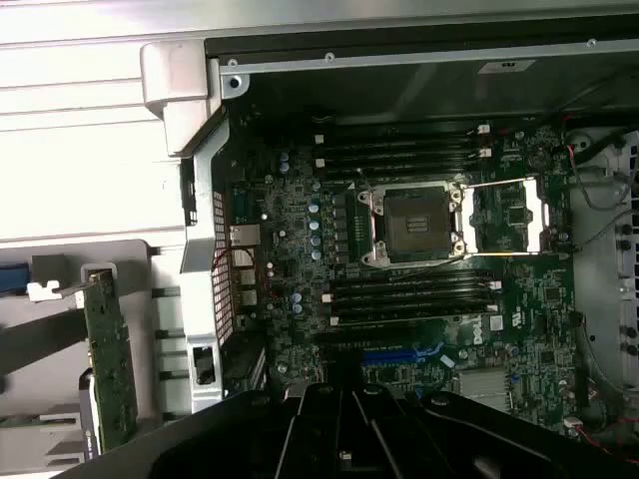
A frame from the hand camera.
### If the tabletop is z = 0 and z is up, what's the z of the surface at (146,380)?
0.0 inches

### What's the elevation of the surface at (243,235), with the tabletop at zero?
1.8 inches

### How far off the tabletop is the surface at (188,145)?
6.3 inches

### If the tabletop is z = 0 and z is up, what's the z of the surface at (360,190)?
0.7 inches

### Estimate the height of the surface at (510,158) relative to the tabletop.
0.6 inches

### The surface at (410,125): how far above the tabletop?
0.7 inches

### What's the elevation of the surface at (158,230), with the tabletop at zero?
0.0 inches

